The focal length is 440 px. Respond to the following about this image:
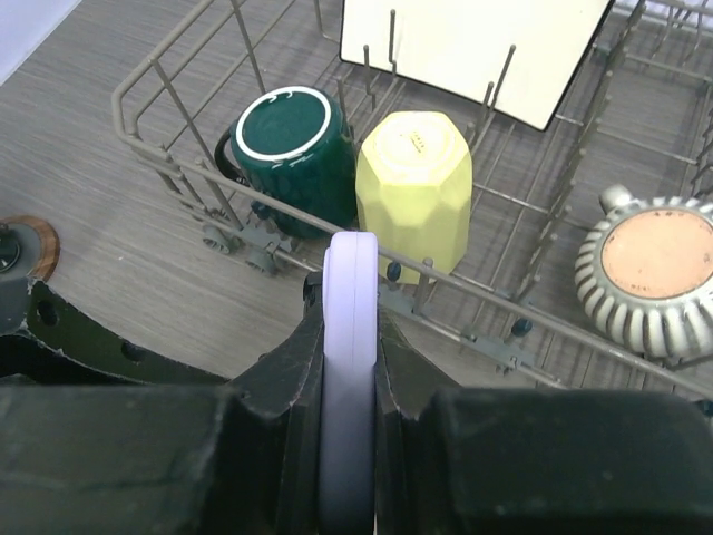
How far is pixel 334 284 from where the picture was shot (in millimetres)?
109

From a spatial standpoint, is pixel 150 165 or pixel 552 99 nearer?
pixel 150 165

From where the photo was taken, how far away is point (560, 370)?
0.35 metres

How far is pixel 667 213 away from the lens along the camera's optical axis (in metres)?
0.26

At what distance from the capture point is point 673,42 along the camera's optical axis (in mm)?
460

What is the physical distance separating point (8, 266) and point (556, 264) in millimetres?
497

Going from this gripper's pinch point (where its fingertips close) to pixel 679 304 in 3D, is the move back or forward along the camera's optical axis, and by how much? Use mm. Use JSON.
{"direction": "forward", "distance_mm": 89}

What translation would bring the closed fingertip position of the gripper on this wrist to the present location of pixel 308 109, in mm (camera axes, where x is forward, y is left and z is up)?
(151, 32, 127)

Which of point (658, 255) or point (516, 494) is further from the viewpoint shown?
point (658, 255)

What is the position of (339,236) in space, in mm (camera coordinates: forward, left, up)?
(114, 5, 8)

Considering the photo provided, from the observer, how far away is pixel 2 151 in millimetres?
465

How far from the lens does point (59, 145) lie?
46.4cm

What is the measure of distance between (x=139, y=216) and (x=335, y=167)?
23.2cm

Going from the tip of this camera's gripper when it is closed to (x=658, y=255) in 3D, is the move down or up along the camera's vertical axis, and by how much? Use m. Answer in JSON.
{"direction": "up", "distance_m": 0.024}

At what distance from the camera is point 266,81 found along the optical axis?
1.568 feet

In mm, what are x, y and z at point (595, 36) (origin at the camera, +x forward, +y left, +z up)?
(322, -177, 172)

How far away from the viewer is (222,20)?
1.086ft

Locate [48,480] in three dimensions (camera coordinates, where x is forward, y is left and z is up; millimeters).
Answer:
(30, 21, -15)

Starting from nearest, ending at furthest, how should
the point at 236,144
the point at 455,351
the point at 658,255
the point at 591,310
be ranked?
1. the point at 658,255
2. the point at 591,310
3. the point at 236,144
4. the point at 455,351

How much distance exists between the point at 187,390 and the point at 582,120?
19.00 inches

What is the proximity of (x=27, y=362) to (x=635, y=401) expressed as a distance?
13.9 centimetres

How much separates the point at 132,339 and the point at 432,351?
260 mm

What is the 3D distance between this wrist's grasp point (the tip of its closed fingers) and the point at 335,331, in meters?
0.04

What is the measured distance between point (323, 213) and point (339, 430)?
24.5cm

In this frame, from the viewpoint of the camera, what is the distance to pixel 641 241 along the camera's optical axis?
0.852 ft

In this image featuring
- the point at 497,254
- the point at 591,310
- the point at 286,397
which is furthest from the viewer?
the point at 497,254
